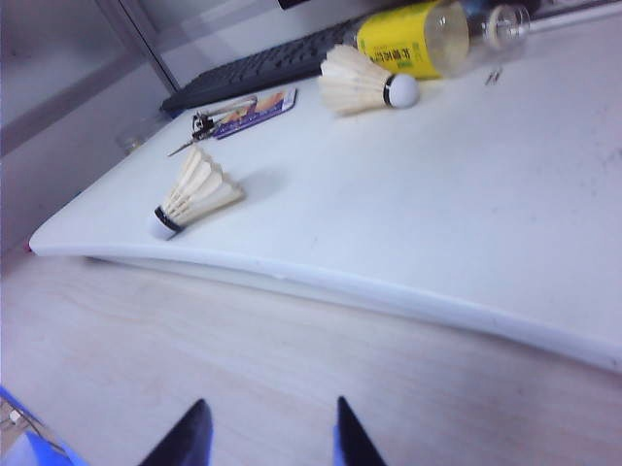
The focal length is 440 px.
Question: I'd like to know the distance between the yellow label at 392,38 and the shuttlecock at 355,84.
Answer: Straight line: 2.2 inches.

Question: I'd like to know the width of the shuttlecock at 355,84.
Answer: I'd put it at 1.9 inches.

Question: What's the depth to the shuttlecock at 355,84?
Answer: 15.4 inches or so.

